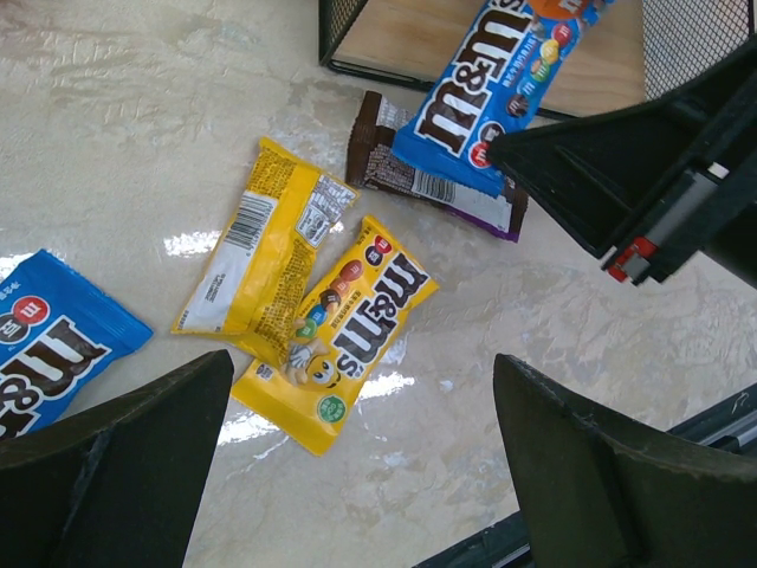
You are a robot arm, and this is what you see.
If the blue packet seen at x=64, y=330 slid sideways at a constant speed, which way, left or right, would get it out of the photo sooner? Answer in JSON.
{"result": "left"}
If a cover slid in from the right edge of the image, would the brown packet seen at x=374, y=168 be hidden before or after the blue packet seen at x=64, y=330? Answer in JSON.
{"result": "before"}
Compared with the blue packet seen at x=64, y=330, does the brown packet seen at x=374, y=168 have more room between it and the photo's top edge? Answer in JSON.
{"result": "no"}
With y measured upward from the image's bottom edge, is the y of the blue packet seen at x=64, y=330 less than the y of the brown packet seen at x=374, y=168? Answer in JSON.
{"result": "yes"}
